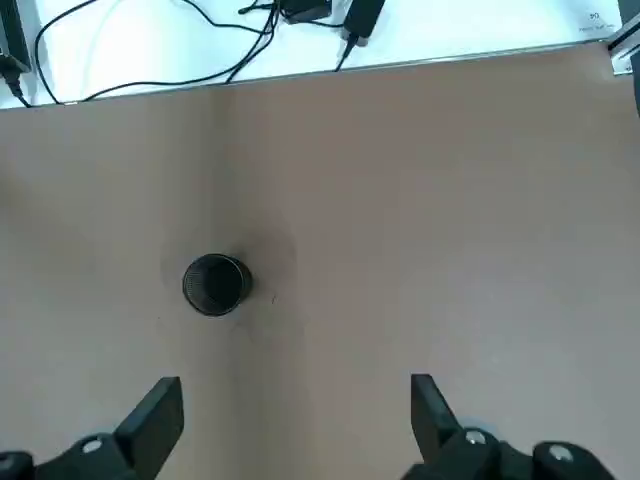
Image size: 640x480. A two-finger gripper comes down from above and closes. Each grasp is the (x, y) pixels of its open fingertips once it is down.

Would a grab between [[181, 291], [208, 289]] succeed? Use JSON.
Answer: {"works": true}

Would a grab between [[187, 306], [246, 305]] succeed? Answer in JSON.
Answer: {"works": true}

